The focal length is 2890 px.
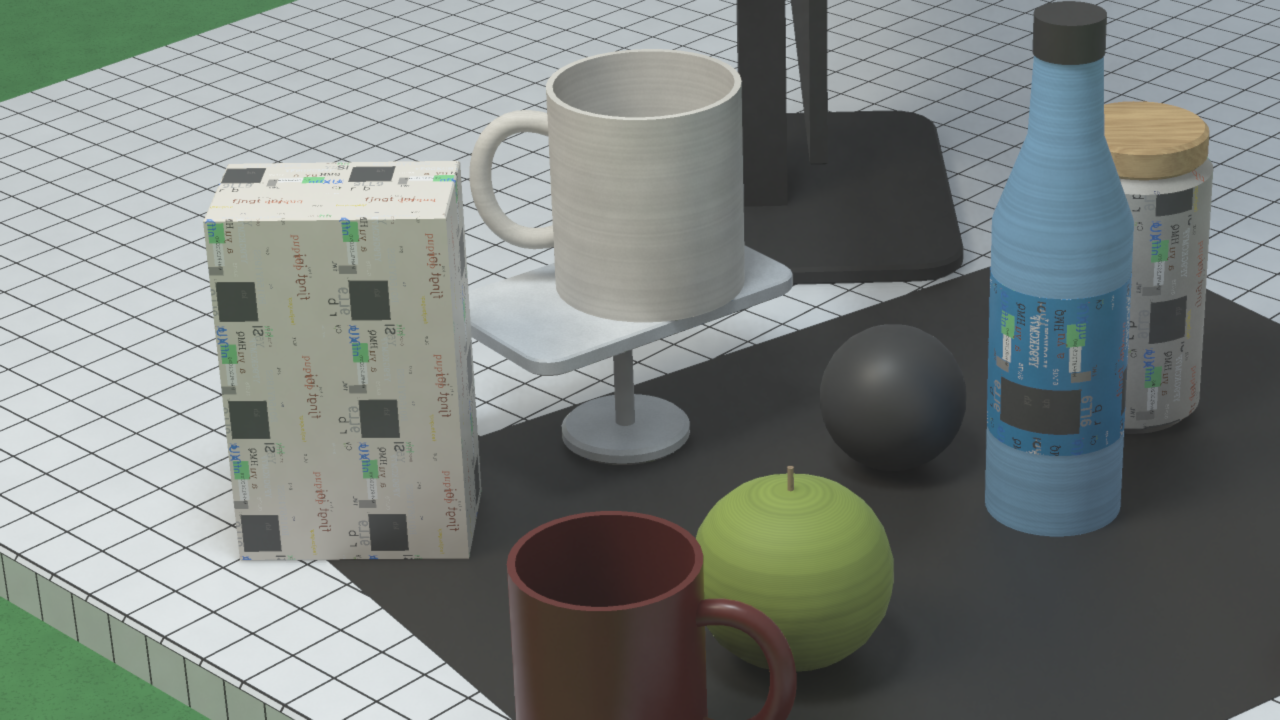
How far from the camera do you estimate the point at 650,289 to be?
1.285m

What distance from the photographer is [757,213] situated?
156.6 centimetres

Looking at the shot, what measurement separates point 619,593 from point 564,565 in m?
0.026

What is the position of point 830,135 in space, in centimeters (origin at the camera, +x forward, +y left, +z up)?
(166.3, -11.0, 12.9)

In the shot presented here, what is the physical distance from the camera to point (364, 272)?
1.203 meters

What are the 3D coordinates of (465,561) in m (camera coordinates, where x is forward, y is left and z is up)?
(1.262, 0.076, -0.088)

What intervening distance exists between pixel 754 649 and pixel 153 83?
0.795m

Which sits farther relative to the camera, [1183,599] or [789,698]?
[1183,599]

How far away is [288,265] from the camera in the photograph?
1203mm

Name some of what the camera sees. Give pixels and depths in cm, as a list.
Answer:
- monitor (864,181): 160.1 cm
- mug (634,183): 126.3 cm

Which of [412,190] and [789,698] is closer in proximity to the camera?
[789,698]

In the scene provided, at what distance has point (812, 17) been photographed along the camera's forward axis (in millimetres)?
1264

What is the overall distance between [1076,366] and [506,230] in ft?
0.882

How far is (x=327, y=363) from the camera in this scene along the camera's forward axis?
4.012 feet

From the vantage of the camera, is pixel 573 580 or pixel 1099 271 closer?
pixel 573 580

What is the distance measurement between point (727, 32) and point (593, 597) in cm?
78.9

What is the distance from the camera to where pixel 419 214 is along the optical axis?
119.3cm

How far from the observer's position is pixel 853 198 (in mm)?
1580
